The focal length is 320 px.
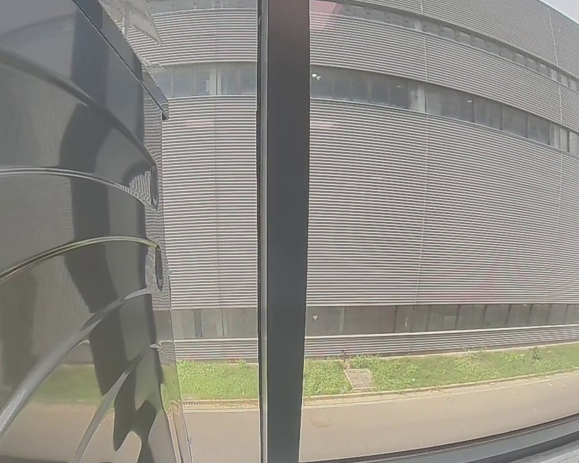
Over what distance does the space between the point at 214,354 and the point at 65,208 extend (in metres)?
0.57

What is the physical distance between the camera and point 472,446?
0.73 metres

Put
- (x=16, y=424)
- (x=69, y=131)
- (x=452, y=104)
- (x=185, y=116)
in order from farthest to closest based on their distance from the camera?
1. (x=452, y=104)
2. (x=185, y=116)
3. (x=69, y=131)
4. (x=16, y=424)

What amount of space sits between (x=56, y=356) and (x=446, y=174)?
762mm

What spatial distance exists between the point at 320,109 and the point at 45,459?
679 millimetres

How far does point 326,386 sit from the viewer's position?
2.253 feet

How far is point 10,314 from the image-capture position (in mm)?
87

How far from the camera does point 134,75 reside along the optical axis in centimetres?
24.3

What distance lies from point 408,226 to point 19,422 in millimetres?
716

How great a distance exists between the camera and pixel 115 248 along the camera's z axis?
0.20 meters

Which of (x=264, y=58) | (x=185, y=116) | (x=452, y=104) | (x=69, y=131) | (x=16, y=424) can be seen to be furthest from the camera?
(x=452, y=104)

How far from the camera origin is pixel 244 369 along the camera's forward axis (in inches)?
24.88

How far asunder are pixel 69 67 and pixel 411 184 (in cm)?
65.9

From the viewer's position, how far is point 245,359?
633 mm

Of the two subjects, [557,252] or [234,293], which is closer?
[234,293]

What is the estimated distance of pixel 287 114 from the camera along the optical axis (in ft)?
1.60

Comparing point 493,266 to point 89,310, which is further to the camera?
point 493,266

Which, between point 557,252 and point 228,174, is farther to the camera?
point 557,252

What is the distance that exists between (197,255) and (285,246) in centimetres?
21.5

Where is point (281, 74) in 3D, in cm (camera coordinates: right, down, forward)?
(-1.0, -24.3, 48.4)

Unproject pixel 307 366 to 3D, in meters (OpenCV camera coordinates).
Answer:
(0.043, 0.306, 0.679)

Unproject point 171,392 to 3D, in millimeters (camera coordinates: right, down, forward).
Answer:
(-134, 175, 307)

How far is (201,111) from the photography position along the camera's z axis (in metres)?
0.61
